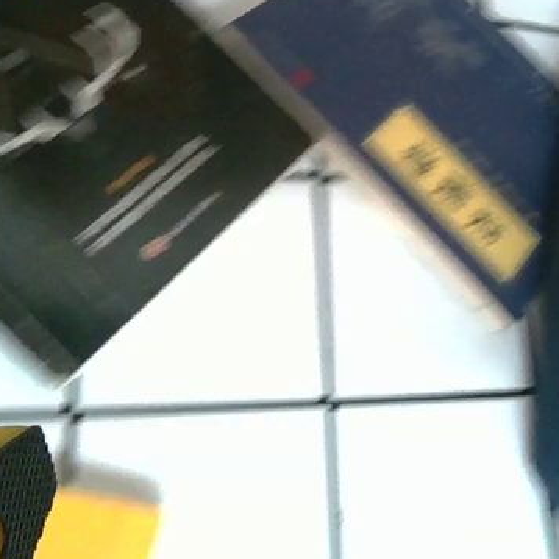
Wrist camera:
Query: For a viewer looking at a mirror reflection of this photo, which item sits on the left-hand side, the blue book at (381, 50) or the black book at (42, 116)?
Result: the blue book
Query: For a person standing where the camera is and facing the same way, which hand, left or right, is nearer to the black book at (42, 116)?
Result: left
